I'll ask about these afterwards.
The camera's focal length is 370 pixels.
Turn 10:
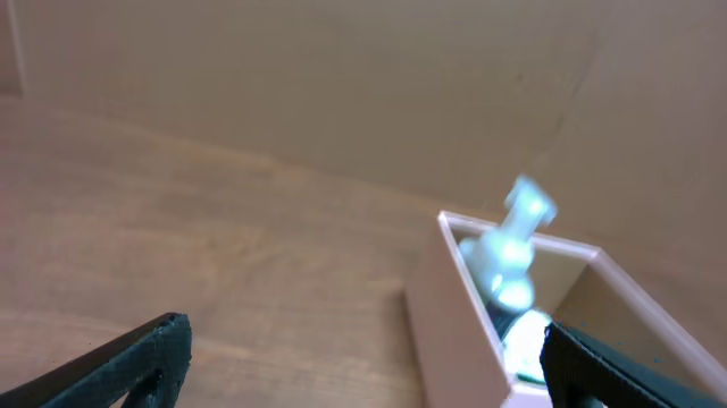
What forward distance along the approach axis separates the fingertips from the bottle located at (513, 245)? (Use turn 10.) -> 170 mm
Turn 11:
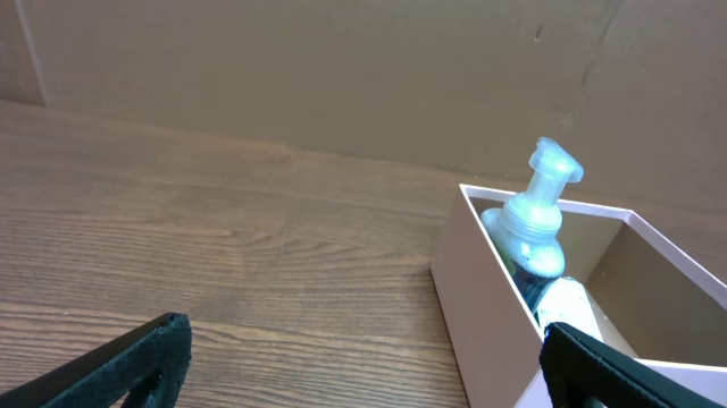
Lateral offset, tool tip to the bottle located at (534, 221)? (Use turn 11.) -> 124 mm to the right
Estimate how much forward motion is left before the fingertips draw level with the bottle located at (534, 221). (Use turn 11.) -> 165 mm
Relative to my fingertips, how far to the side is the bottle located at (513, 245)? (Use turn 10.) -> 115 mm to the right
